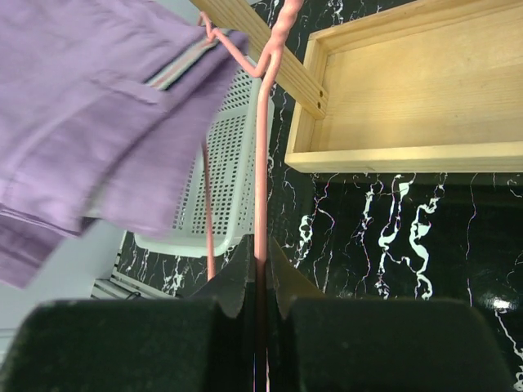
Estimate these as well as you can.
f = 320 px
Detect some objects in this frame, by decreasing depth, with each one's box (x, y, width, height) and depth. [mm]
- white plastic basket: [135, 70, 127, 187], 676 mm
- wooden tray: [285, 0, 238, 172], 453 mm
- wooden post: [190, 0, 138, 119], 368 mm

